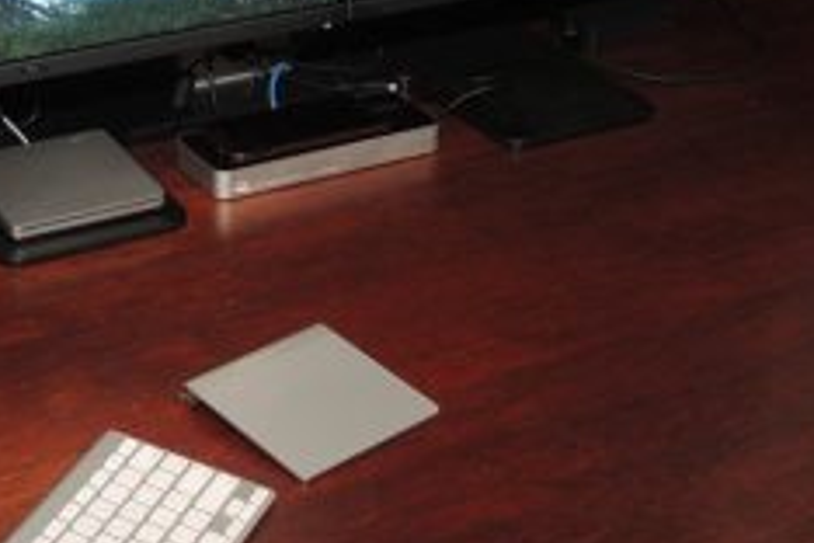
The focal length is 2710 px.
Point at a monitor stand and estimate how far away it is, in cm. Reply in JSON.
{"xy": [516, 85], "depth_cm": 217.1}
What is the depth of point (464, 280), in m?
1.895
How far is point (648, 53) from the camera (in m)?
2.255
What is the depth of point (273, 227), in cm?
196.5
